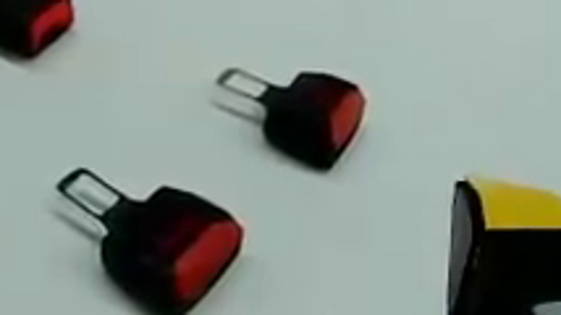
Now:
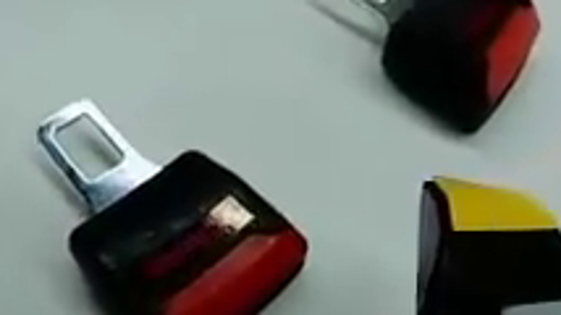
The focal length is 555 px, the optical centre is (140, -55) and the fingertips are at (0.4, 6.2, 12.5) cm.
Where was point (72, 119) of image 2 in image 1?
[77, 177]
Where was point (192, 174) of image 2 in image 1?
[170, 196]
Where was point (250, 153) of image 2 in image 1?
[191, 192]
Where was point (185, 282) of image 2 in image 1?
[180, 254]
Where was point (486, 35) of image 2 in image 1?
[329, 110]
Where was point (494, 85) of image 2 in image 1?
[337, 139]
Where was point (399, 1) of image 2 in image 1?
[270, 95]
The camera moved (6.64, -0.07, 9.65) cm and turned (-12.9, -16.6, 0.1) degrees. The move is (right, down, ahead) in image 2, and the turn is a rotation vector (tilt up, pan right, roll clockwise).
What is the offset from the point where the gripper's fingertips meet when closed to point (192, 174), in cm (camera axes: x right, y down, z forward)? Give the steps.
Same point in image 1: (170, 196)
Lens distortion: significant, but it mostly cancels in the depth
Corrected for the turn = (170, 196) rotated by (12.9, 16.6, -0.1) degrees = (331, 66)
Parallax in x = 331 - 192 = 139 px
Pixels from centre = 331 - 140 = 191 px
Depth = (focal length × move right - pixels from centre × move ahead) / parallax = (555 × 6.64 - 191 × 9.65) / 139 = (3685.2 - 1843.15) / 139 = 1842.05 / 139 = 13.3 cm
Right of the camera ≈ 1.3 cm
Down from the camera ≈ 5.9 cm
From the fingertips = (right, down, depth) - fingertips = (1.3, 5.9, 13.3) - (0.4, 6.2, 12.5) = (0.9, -0.3, 0.8) cm
If I closed now, would that point be between the fingertips? maybe
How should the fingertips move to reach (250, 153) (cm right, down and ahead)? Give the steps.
Same point in image 1: (191, 192)
Lens distortion: significant, but it mostly cancels in the depth
Corrected for the turn = (191, 192) rotated by (12.9, 16.6, -0.1) degrees = (353, 64)
Parallax in x = 353 - 250 = 103 px
Pixels from centre = 353 - 140 = 213 px
Depth = (focal length × move right - pixels from centre × move ahead) / parallax = (555 × 6.64 - 213 × 9.65) / 103 = (3685.2 - 2055.45) / 103 = 1629.75 / 103 = 15.8 cm
Right of the camera ≈ 3.3 cm
Down from the camera ≈ 6.3 cm
From the fingertips = (right, down, depth) - fingertips = (3.3, 6.3, 15.8) - (0.4, 6.2, 12.5) = (2.9, 0.1, 3.3) cm
If I closed now, would that point be between the fingertips? no
